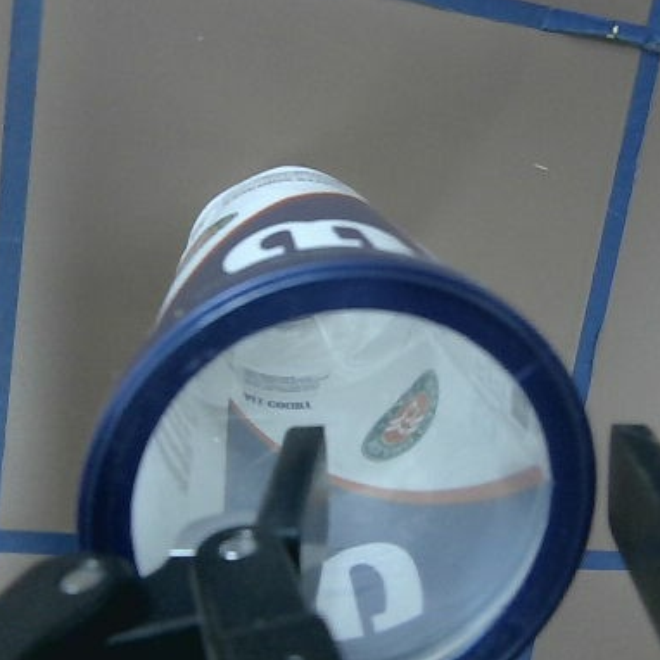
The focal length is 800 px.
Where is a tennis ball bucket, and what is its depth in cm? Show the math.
Location: (306, 315)
Edge pixels: (153, 333), (580, 552)
Size in the image = √((580 - 153)² + (552 - 333)²) = 480 px
Actual size ≈ 9.5 cm
Depth = focal length · actual size / size in the image = 800 · 9.5 / 480 = 15.8 cm
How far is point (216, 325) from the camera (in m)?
0.139
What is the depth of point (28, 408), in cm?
30.8
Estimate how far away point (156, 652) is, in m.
0.103
